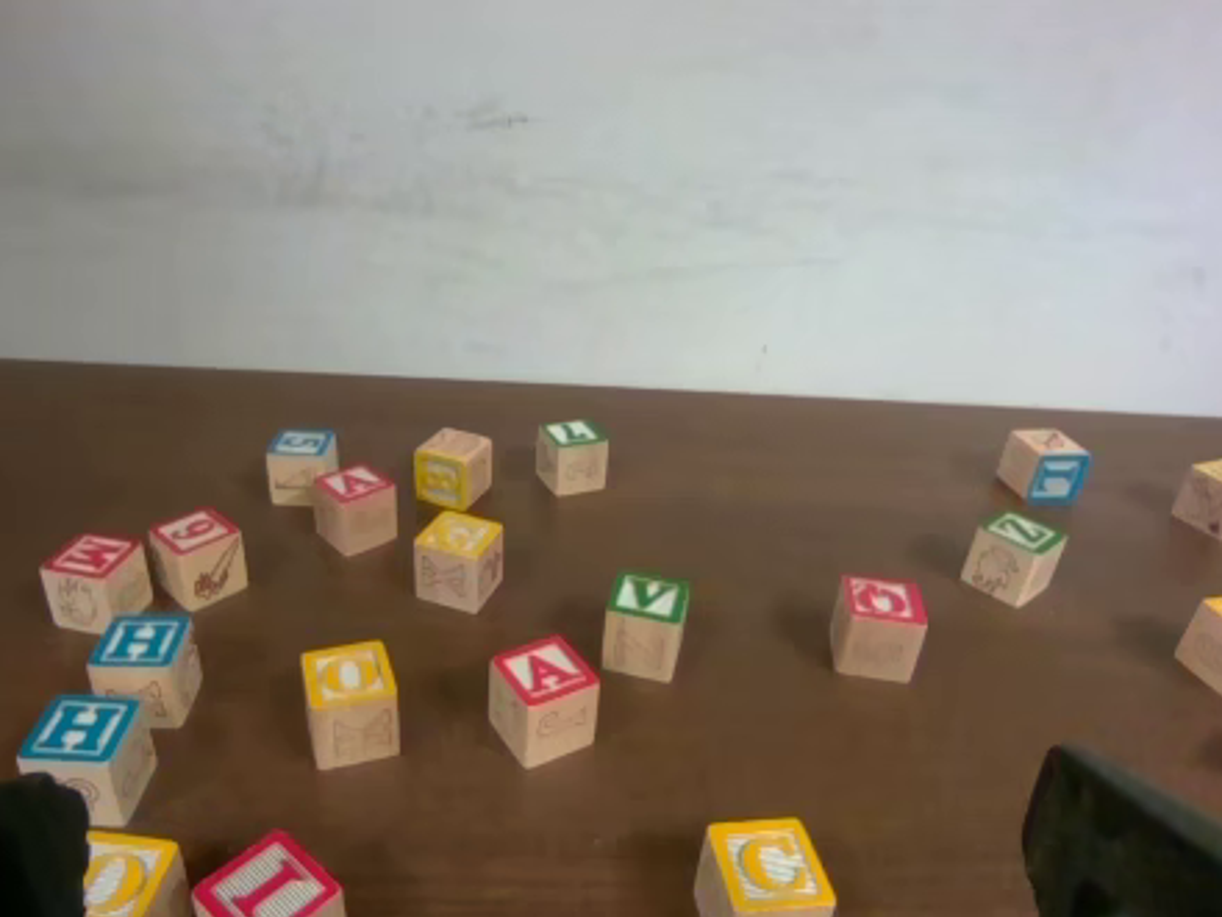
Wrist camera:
Question: What would you say the width of the yellow block at <765, 857> is? Roughly is fine.
Answer: Around 3 cm.

